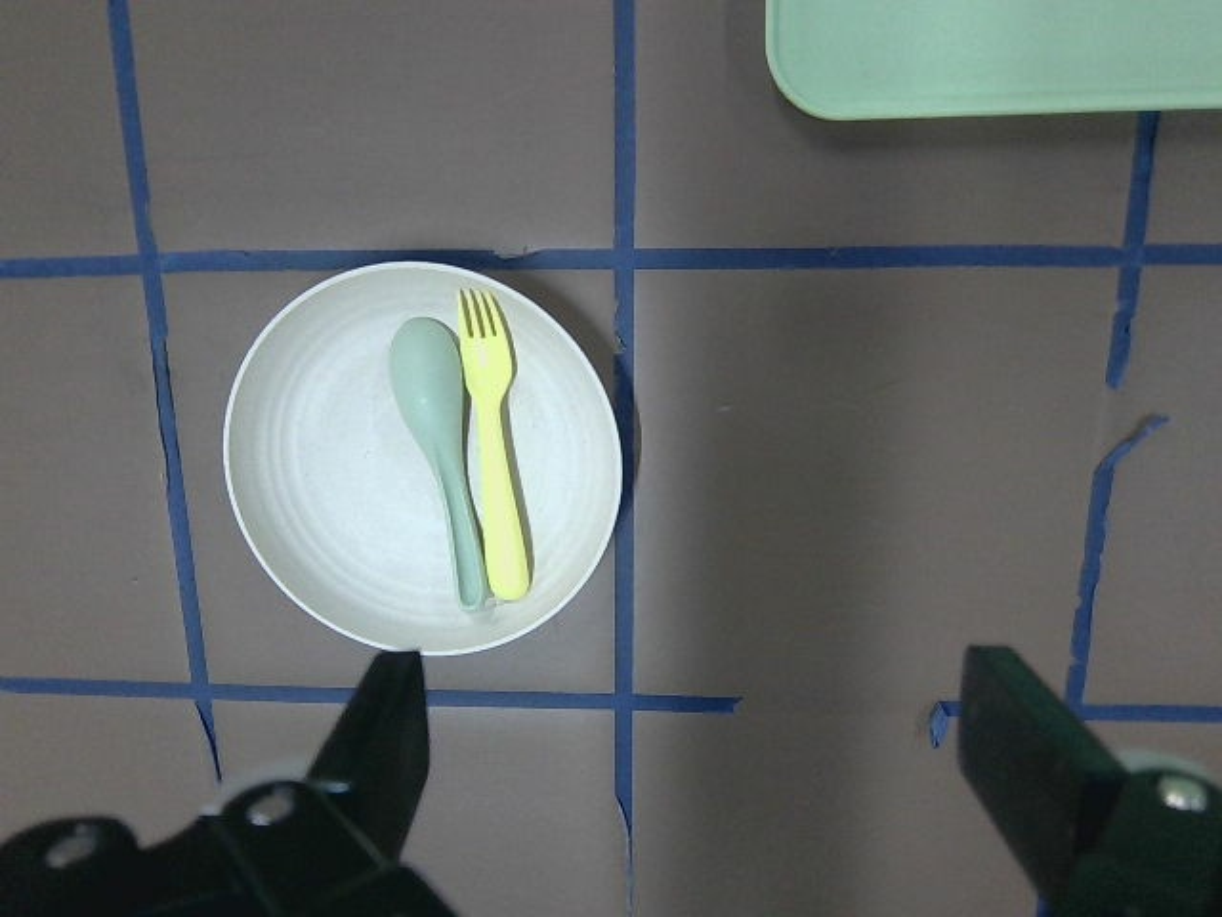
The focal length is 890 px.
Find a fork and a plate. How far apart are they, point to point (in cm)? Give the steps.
Fork: at (485, 348), depth ≈ 43.2 cm
Plate: at (329, 478), depth ≈ 46.5 cm
Gap in the image plane ≈ 10.8 cm
Depth gap = 46.5 - 43.2 = 3.3 cm
Total distance = √(gap in the image plane² + depth gap²) = √(10.8² + 3.3²) = 11.3 cm
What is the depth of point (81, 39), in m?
0.419
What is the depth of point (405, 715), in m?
0.132
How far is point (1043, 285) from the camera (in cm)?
42.1
